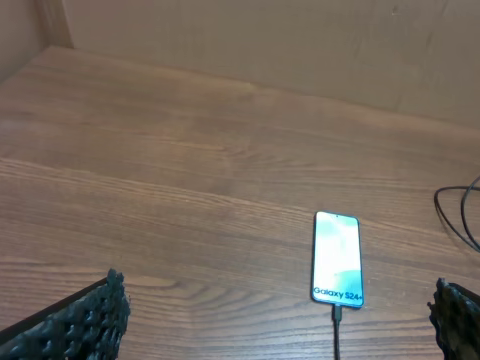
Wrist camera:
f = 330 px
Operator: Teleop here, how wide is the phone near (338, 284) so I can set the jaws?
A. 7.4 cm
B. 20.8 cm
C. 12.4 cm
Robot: A. 7.4 cm
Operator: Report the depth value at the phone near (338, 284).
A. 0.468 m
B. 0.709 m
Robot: A. 0.468 m
